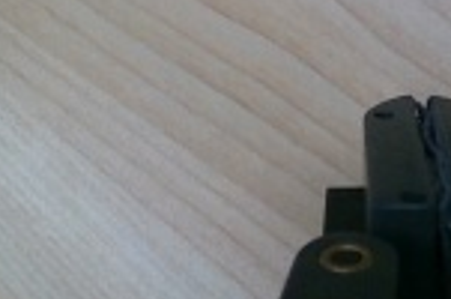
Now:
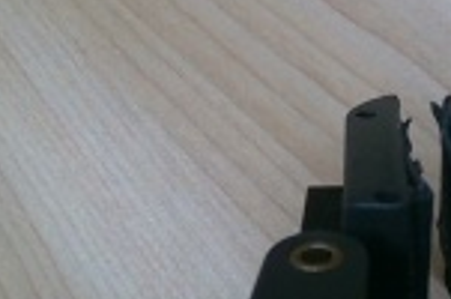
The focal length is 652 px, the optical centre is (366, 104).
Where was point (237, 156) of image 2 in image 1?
[130, 153]
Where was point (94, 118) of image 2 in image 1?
out of view
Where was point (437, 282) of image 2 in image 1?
hidden
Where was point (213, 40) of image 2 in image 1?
[94, 45]
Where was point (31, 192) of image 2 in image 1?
out of view
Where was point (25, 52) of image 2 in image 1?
out of view
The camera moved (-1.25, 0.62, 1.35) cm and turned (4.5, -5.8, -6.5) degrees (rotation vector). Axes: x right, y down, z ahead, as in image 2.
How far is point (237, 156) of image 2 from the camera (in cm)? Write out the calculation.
Match in image 1: (130, 153)
Lens distortion: small
Without the rotation = (130, 153) rotated by (-4.5, 5.8, 6.5) degrees = (194, 180)
Parallax in x = 194 - 237 = -43 px
Pixels from centre = 194 - 366 = -172 px
Depth = (focal length · move right - pixels from centre · move ahead) / parallax = (652 · (-1.25) - (-172) · 1.35) / (-43) = (-815 - (-232.2)) / (-43) = -582.8 / (-43) = 13.6 cm
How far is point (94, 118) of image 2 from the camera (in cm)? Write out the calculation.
Match in image 1: out of view, so can't triangulate
Depth by eye ≈ 14.1 cm
